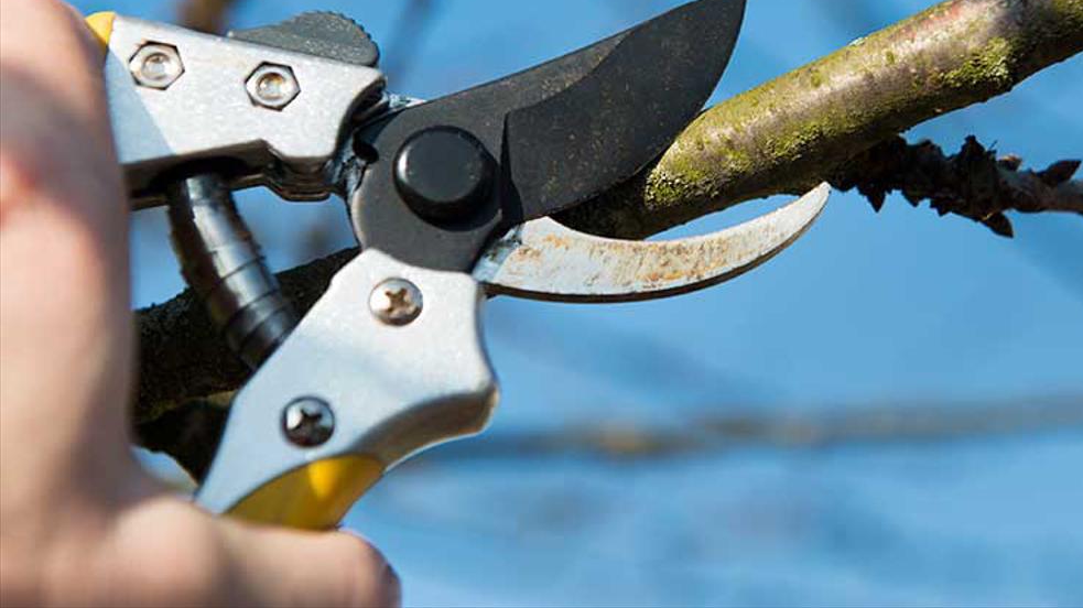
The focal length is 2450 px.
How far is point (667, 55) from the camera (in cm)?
44.2
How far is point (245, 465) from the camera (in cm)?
37.8
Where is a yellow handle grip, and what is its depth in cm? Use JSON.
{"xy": [312, 492], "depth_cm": 37.7}
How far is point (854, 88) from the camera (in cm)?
44.6
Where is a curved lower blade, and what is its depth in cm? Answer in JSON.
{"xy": [635, 262], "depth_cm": 42.8}
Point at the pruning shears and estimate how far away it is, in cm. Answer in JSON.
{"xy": [405, 225], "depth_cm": 42.2}
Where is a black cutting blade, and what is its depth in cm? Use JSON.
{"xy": [543, 134], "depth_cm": 43.7}
